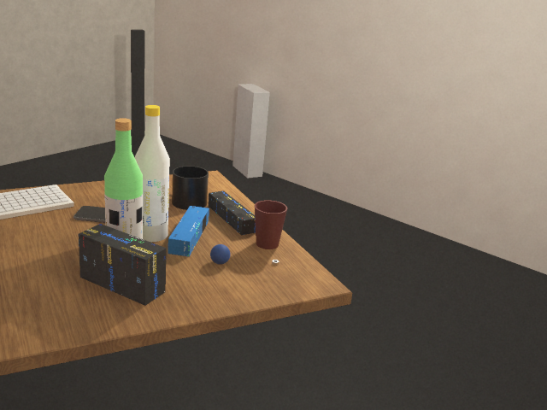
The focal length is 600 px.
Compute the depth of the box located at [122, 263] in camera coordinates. Depth: 1.10 metres.
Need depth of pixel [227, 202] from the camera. I'd estimate 1.49 metres.
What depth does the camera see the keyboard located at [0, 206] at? Around 1.40 metres.
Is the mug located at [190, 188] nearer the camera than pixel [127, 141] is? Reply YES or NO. NO
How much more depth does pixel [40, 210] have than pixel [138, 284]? Looks like 0.33 metres.
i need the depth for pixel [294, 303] It's 1.17 metres away.
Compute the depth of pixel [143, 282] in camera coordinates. It's about 1.09 metres away.
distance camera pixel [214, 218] 1.49 metres, roughly.
